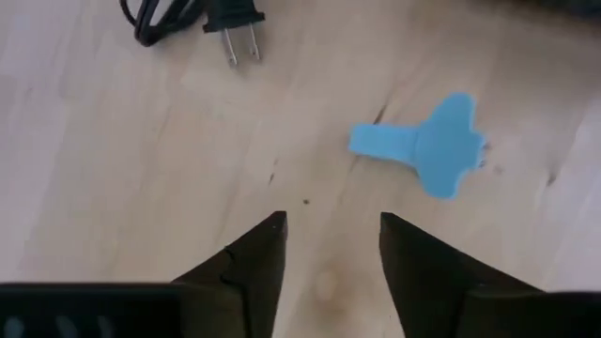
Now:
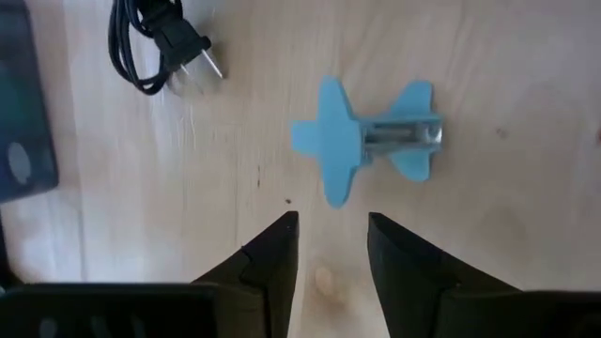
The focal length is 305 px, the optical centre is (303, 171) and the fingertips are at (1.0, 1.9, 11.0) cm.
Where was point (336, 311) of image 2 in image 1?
[335, 315]
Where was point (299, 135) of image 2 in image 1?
[367, 139]
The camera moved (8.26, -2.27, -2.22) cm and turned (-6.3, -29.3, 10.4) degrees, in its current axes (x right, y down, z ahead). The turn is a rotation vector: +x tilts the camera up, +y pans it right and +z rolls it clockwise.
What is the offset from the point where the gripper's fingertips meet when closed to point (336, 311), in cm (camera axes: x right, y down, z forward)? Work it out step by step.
Match in image 1: (335, 315)
Lens distortion: small
Without the rotation = (335, 315) rotated by (6.3, 29.3, -10.4) degrees = (542, 278)
Disparity in x = 542 - 336 = 206 px
Pixels from centre = 542 - 303 = 239 px
Depth = (focal length * move right - pixels from centre * move ahead) / disparity = (305 * 8.26 - 239 * (-2.22)) / 206 = (2519.3 - (-530.58)) / 206 = 3049.88 / 206 = 14.8 cm
Right of the camera = (x - centre x) * depth / focal length = (336 - 303) * 14.8 / 305 = 1.6 cm
Down from the camera = (y - centre y) * depth / focal length = (311 - 171) * 14.8 / 305 = 6.8 cm
From the fingertips = (right, down, depth) - fingertips = (1.6, 6.8, 14.8) - (1.0, 1.9, 11.0) = (0.6, 4.9, 3.8) cm
Would the fingertips close on that exact spot? no
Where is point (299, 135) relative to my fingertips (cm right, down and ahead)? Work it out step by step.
Match in image 1: (367, 139)
Lens distortion: small
Without the rotation = (367, 139) rotated by (6.3, 29.3, -10.4) degrees = (559, 57)
Disparity in x = 559 - 299 = 260 px
Pixels from centre = 559 - 303 = 256 px
Depth = (focal length * move right - pixels from centre * move ahead) / disparity = (305 * 8.26 - 256 * (-2.22)) / 260 = (2519.3 - (-568.32)) / 260 = 3087.62 / 260 = 11.9 cm
Right of the camera = (x - centre x) * depth / focal length = (299 - 303) * 11.9 / 305 = -0.2 cm
Down from the camera = (y - centre y) * depth / focal length = (135 - 171) * 11.9 / 305 = -1.4 cm
From the fingertips = (right, down, depth) - fingertips = (-0.2, -1.4, 11.9) - (1.0, 1.9, 11.0) = (-1.2, -3.3, 0.9) cm
Would the fingertips close on that exact spot? no
